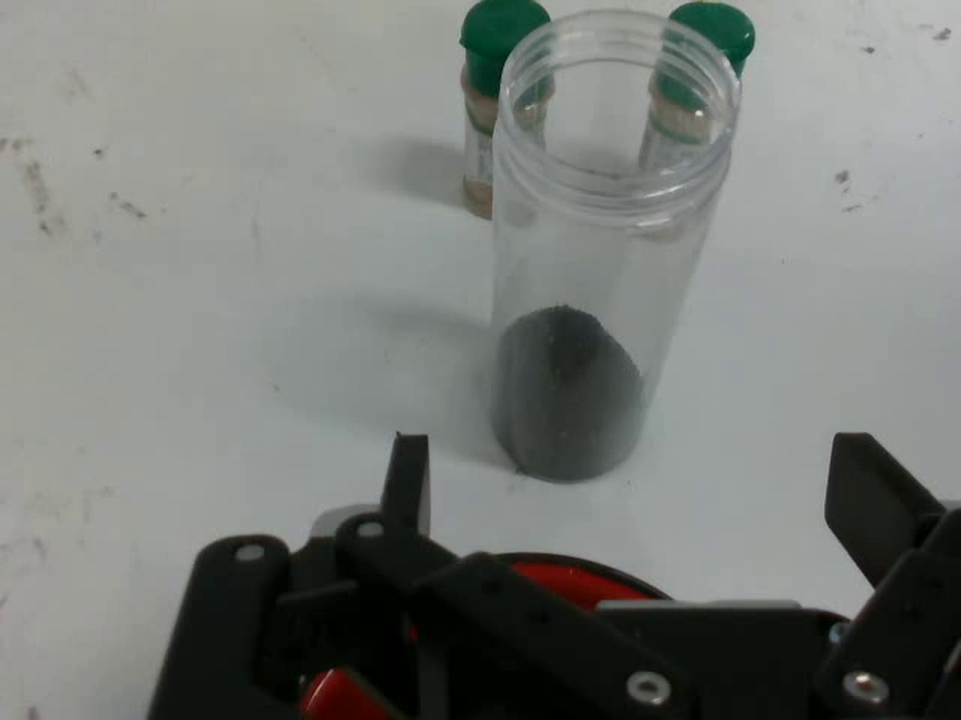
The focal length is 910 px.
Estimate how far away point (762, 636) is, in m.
0.11
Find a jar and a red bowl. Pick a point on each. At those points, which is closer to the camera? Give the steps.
Jar: at (616, 255), depth ≈ 24.8 cm
Red bowl: at (586, 579), depth ≈ 28.7 cm
Depths: 24.8 < 28.7
Closer: jar
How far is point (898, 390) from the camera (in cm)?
39.1
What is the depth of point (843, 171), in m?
0.46
